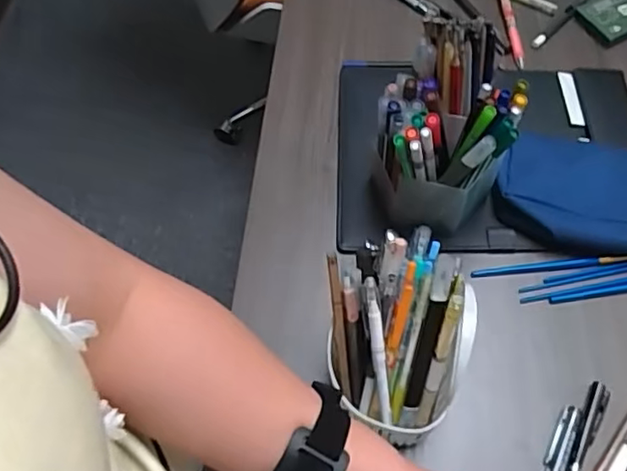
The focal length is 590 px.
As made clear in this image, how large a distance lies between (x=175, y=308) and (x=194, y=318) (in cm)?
1.1

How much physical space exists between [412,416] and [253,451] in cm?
14.2

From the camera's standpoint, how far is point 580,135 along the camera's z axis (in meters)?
0.596

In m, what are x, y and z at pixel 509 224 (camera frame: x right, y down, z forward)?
(0.191, -0.011, 0.552)

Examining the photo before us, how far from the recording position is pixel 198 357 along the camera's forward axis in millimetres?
343

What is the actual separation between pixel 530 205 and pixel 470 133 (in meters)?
0.130

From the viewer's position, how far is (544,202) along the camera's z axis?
20.79 inches

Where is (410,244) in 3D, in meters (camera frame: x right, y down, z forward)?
(0.075, 0.006, 0.443)

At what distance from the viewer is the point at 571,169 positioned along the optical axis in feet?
1.818

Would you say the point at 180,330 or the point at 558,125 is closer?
the point at 180,330

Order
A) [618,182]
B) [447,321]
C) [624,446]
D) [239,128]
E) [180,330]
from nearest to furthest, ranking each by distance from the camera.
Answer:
[180,330], [447,321], [624,446], [618,182], [239,128]

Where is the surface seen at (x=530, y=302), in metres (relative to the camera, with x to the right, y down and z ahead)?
(0.198, 0.061, 0.523)

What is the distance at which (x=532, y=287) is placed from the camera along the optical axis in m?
0.529

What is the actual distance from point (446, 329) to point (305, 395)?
10.9 cm

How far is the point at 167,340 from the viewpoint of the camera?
1.122ft

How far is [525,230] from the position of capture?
54.7cm

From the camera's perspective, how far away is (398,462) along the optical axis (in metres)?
0.367

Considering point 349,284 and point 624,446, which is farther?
point 624,446

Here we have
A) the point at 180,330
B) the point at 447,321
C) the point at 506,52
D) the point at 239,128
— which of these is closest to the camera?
the point at 180,330

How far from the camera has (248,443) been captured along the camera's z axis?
35.1 centimetres

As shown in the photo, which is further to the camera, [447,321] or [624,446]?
[624,446]

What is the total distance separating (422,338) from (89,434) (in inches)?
10.13

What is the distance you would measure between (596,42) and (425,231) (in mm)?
423
